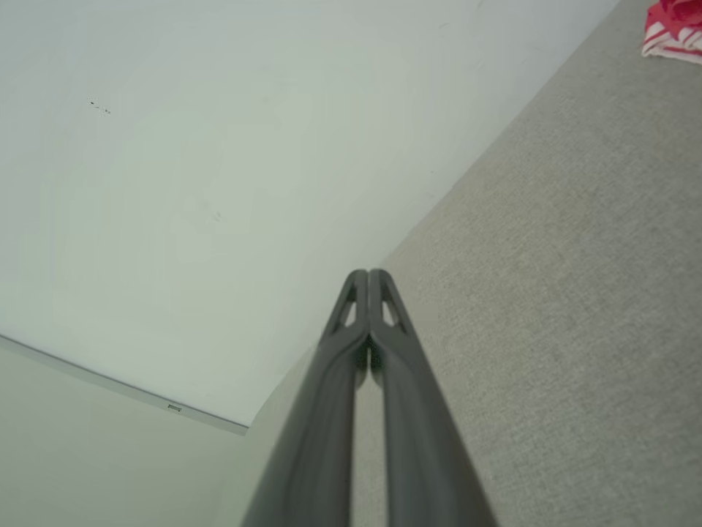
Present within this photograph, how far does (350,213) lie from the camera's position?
2.241 ft

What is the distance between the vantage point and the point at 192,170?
667mm

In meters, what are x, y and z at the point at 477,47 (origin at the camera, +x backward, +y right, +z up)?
(-0.509, 0.185, 0.318)

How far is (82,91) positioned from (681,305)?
0.819 m

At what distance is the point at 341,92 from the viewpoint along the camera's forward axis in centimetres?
56.4

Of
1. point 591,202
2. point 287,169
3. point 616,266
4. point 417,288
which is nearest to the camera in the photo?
point 616,266

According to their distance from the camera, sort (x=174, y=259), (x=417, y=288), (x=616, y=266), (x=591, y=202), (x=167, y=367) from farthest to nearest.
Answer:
(x=167, y=367) > (x=174, y=259) > (x=417, y=288) > (x=591, y=202) > (x=616, y=266)

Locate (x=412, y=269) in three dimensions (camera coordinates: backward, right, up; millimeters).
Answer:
(-398, 69, -6)

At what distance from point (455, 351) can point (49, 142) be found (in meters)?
0.809

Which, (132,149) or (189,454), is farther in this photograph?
(189,454)

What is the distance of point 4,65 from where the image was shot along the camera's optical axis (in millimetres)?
594

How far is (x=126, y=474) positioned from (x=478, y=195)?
116.1 cm

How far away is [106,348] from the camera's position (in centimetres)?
99.2

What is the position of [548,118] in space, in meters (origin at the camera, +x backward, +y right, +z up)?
(-0.309, 0.176, 0.130)

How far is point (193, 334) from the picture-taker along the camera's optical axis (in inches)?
36.41

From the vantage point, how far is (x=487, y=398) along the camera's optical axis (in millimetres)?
218

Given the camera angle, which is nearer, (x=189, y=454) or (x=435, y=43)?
(x=435, y=43)

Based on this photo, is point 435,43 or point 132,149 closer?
point 435,43

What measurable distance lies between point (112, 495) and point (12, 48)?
1.015m

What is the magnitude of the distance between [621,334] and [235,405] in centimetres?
112.8

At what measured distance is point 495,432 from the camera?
0.664ft

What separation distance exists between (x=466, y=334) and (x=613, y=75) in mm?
226

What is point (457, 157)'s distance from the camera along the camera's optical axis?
0.602m
